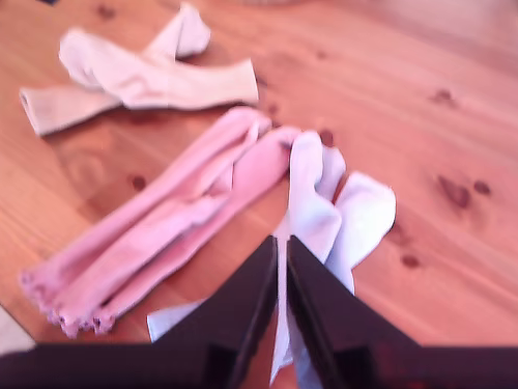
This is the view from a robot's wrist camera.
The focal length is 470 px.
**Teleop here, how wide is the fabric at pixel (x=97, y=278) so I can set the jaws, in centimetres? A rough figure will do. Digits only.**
7

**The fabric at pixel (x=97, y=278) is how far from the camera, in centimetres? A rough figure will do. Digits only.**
33

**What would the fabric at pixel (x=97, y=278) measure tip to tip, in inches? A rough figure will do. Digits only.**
10

